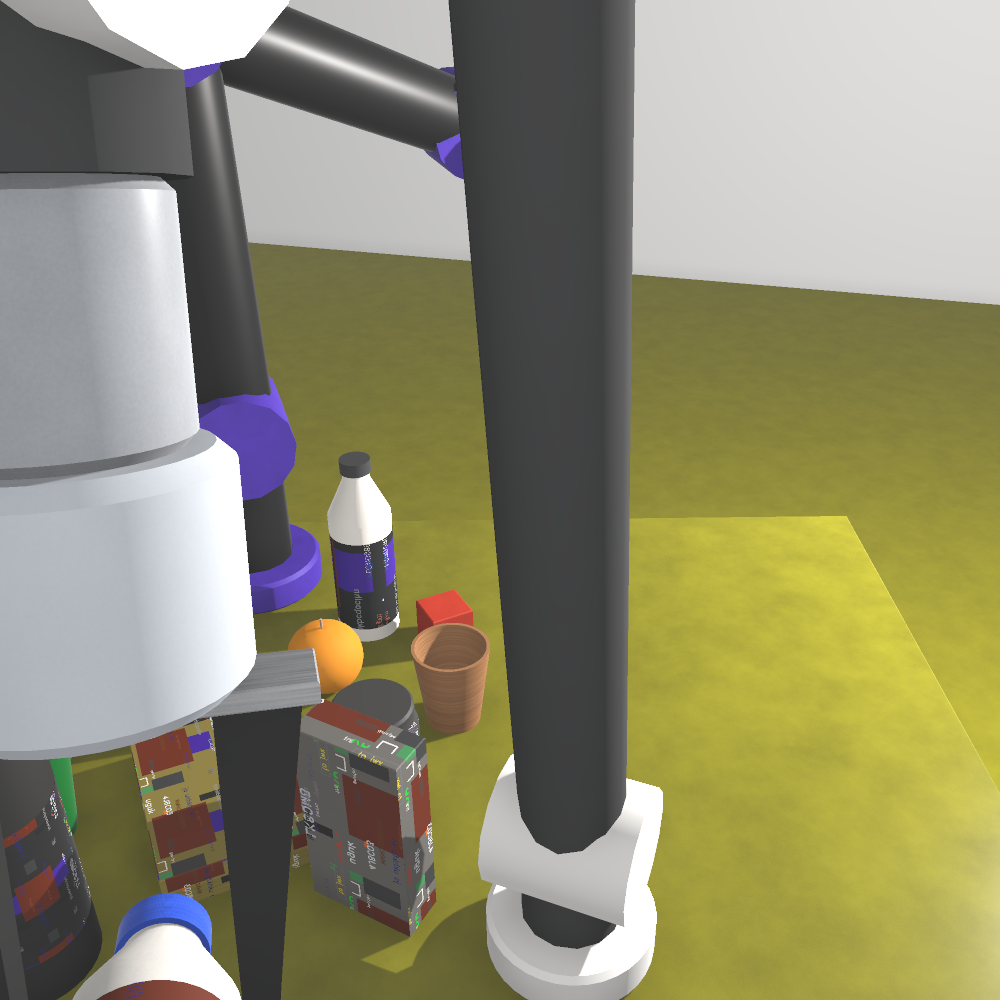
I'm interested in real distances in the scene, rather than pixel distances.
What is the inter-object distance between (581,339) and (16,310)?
280 mm

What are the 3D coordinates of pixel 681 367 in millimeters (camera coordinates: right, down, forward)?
(563, -411, 3271)

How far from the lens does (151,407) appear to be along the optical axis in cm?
22.3

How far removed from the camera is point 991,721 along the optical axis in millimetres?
1865

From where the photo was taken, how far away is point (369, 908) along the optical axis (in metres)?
0.775

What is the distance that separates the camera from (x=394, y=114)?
41.64 inches

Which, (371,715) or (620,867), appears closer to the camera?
(620,867)

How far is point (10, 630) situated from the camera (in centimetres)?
21.0

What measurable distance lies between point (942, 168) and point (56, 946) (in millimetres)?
3661

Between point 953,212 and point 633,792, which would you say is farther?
point 953,212

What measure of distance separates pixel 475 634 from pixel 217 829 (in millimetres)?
275

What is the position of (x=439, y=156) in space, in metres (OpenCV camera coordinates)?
(-0.065, -0.370, 1.136)

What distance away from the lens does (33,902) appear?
68.3 centimetres

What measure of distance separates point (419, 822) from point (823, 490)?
6.747ft

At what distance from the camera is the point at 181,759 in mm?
880

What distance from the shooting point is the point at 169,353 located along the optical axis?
0.744 ft
